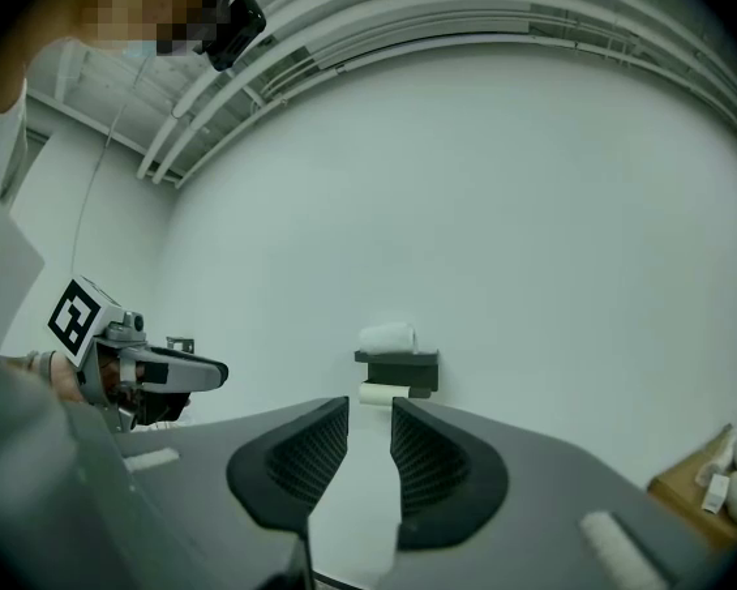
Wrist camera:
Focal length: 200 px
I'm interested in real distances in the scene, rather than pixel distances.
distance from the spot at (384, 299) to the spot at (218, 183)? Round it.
139 centimetres
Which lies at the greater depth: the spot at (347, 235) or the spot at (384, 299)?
the spot at (347, 235)
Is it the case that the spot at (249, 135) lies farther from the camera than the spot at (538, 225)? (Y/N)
Y
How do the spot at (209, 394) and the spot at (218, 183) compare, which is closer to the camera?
the spot at (209, 394)
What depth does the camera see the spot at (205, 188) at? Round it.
111 centimetres
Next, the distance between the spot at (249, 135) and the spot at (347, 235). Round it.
131 centimetres
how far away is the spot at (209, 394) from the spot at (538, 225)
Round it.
130 centimetres
